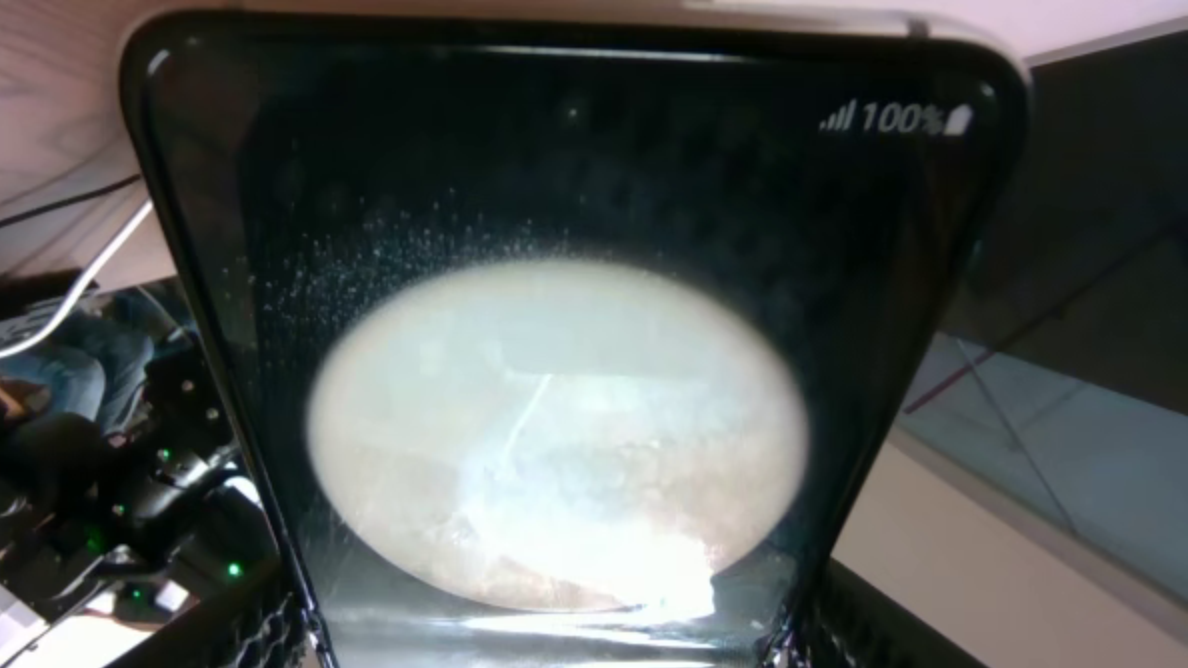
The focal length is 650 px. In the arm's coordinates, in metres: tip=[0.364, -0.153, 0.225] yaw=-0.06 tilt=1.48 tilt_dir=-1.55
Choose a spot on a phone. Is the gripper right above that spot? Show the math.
Phone: pixel (573, 249)
Where the gripper would land: (546, 590)
Error right in the image ≈ 0.035 m
Error up in the image ≈ 0.017 m
Image right, in the arm's axes = (cos(yaw), sin(yaw)) = (cos(-0.06), sin(-0.06)) = (0.998, -0.060)
Image up, in the arm's axes = (-sin(yaw), cos(yaw)) = (0.060, 0.998)
Move = error right × image right + error up × image up = 0.035 × (0.998, -0.060) + 0.017 × (0.060, 0.998) = (0.036, 0.015) m
New position = tip + move = (0.364, -0.153) + (0.036, 0.015) = (0.400, -0.138) m
Length of the move = √(0.036² + 0.015²) = 0.039 m
Lined up (within 0.02 m)? 0.039 ≥ 0.02, so no
